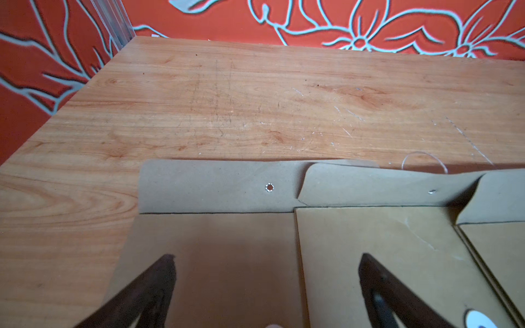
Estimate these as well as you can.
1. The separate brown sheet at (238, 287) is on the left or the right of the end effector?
Left
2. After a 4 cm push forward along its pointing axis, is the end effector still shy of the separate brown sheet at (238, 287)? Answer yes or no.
No
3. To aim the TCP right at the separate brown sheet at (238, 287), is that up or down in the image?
Down
